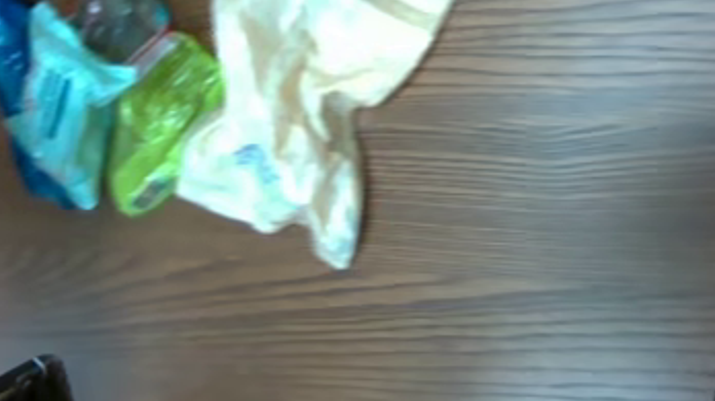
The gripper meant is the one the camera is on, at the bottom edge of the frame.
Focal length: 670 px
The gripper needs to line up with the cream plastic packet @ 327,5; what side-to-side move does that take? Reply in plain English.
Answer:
Maybe 3.8 centimetres left.
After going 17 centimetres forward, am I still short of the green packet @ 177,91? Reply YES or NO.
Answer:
YES
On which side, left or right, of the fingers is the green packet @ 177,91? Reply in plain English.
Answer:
The green packet @ 177,91? left.
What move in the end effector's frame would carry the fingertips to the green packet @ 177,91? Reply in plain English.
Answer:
You'd move 14.6 centimetres left, 8.2 centimetres down and 35.7 centimetres forward.
